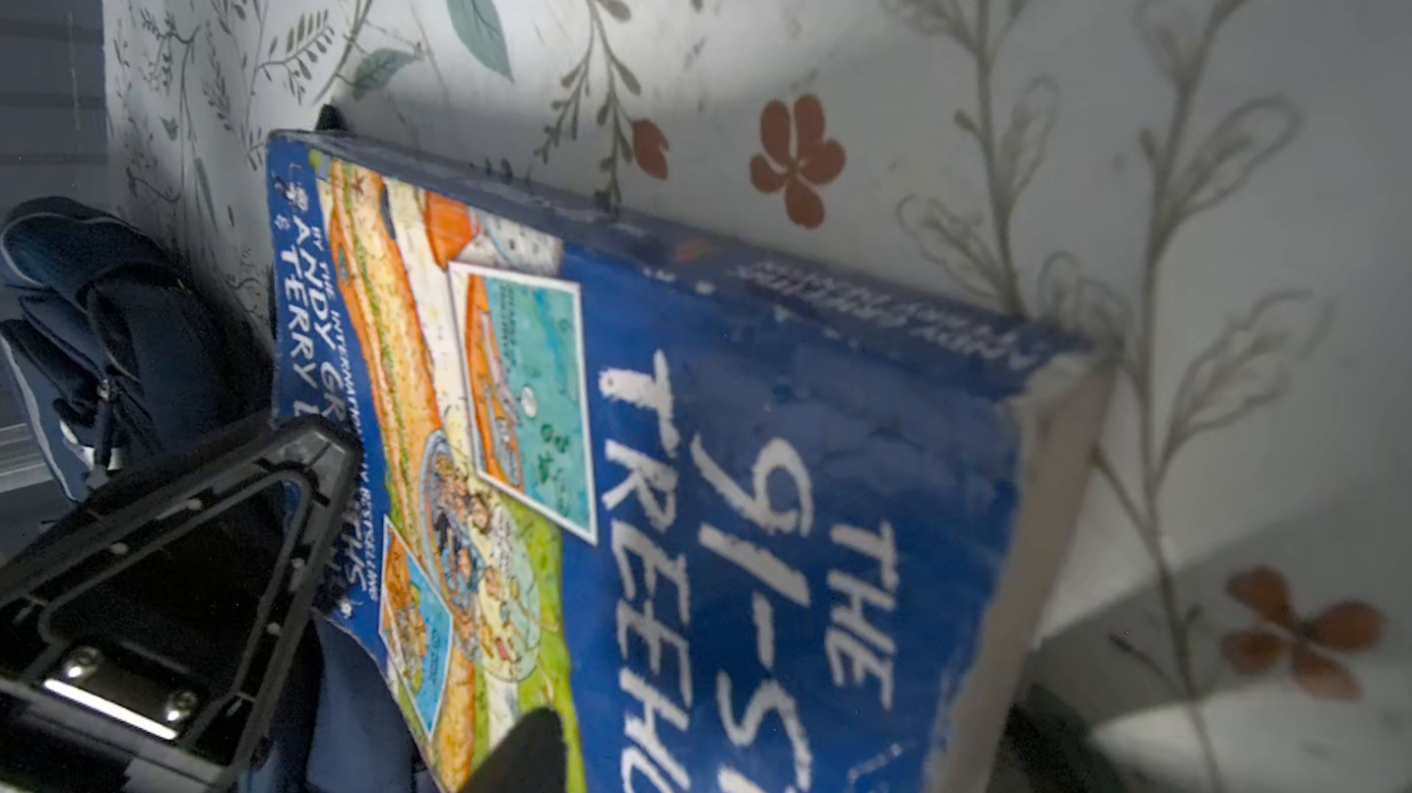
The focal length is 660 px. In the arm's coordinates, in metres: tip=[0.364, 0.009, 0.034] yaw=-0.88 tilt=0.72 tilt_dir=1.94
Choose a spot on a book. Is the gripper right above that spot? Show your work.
Book: pixel (720, 491)
Spot straight below the gripper: (769, 745)
Gap right in the picture ≈ -0.002 m
Gap up in the picture ≈ 0.038 m
Picture right, in the arm's axes = (cos(yaw), sin(yaw)) = (cos(-0.88), sin(-0.88)) = (0.637, -0.771)
Picture up, in the arm's axes = (-sin(yaw), cos(yaw)) = (0.771, 0.637)
Move = gap right × picture right + gap up × picture up = -0.002 × (0.637, -0.771) + 0.038 × (0.771, 0.637) = (0.028, 0.026) m
New position = tip + move = (0.364, 0.009) + (0.028, 0.026) = (0.392, 0.035) m
Distance to move = √(0.028² + 0.026²) = 0.038 m
Lined up (within 0.02 m)? 0.038 ≥ 0.02, so no
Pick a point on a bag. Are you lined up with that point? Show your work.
Bag: pixel (115, 347)
Spot straight below the gripper: (769, 745)
Gap right in the picture ≈ -0.340 m
Gap up in the picture ≈ 0.007 m
Picture right, in the arm's axes = (cos(yaw), sin(yaw)) = (cos(-0.88), sin(-0.88)) = (0.637, -0.771)
Picture up, in the arm's axes = (-sin(yaw), cos(yaw)) = (0.771, 0.637)
Move = gap right × picture right + gap up × picture up = -0.340 × (0.637, -0.771) + 0.007 × (0.771, 0.637) = (-0.211, 0.267) m
New position = tip + move = (0.364, 0.009) + (-0.211, 0.267) = (0.153, 0.276) m
Distance to move = √((-0.211)² + 0.267²) = 0.340 m
Lined up (within 0.02 m)? 0.340 ≥ 0.02, so no
